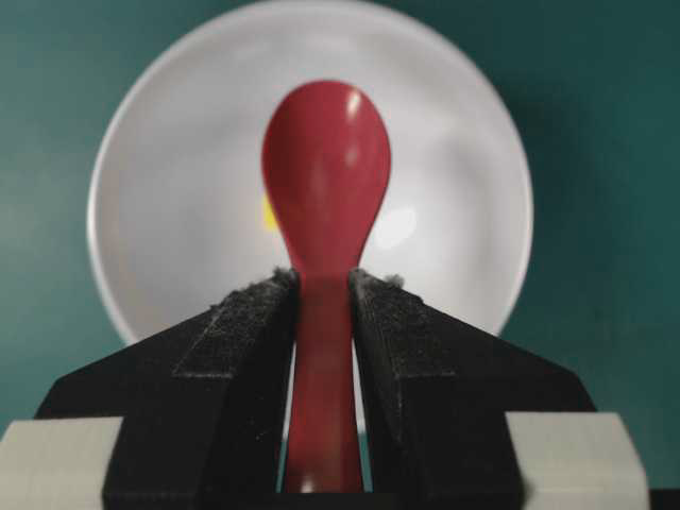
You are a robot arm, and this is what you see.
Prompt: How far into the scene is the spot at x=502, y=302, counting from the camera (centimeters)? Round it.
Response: 23 centimeters

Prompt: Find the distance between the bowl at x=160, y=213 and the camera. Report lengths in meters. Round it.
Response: 0.27 meters

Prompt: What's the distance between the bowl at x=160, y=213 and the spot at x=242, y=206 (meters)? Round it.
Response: 0.04 meters

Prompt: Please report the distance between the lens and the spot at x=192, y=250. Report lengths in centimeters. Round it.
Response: 28 centimeters

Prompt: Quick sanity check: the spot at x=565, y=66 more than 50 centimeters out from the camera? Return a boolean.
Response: false

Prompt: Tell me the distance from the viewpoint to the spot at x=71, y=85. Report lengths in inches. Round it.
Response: 12 inches

